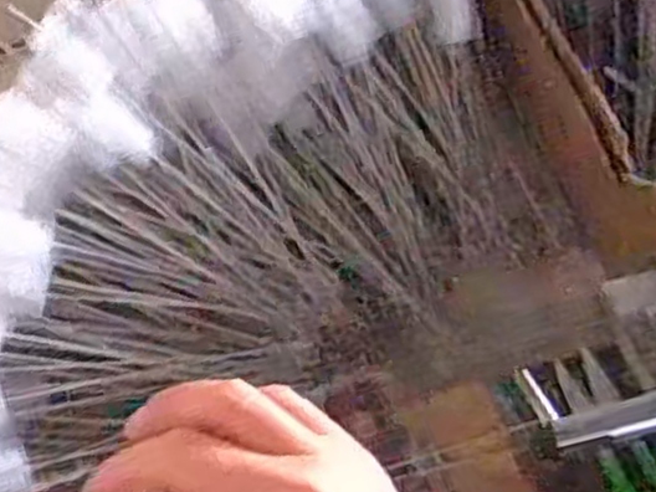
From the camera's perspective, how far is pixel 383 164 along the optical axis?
53.2cm

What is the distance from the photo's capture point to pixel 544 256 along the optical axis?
56.5 cm

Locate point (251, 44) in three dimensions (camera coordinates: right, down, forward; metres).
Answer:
(-0.038, -0.102, 0.478)

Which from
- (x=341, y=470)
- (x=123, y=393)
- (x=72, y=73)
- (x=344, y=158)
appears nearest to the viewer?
(x=341, y=470)

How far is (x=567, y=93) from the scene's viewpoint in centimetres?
54.2

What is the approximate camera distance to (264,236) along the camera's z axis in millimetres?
494

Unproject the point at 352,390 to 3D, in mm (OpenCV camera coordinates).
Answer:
(10, 70, 482)

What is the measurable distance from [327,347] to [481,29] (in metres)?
0.202

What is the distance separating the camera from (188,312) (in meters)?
0.476

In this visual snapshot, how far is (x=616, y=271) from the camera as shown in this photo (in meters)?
0.545

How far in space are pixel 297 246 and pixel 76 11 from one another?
167 millimetres

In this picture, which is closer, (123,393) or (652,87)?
(123,393)

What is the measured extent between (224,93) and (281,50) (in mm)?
40

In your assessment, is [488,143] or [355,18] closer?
[355,18]

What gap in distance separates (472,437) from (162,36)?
0.242 meters

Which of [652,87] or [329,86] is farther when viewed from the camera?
[652,87]

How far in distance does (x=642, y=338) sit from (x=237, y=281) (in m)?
0.190

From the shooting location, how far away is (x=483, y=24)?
56.8cm

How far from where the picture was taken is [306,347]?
1.662 ft

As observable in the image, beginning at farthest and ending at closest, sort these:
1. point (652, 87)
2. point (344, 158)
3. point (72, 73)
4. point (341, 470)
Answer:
point (652, 87) → point (344, 158) → point (72, 73) → point (341, 470)

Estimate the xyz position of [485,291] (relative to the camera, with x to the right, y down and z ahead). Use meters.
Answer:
(0.084, 0.024, 0.560)

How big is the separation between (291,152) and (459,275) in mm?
120

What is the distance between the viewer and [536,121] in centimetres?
56.0
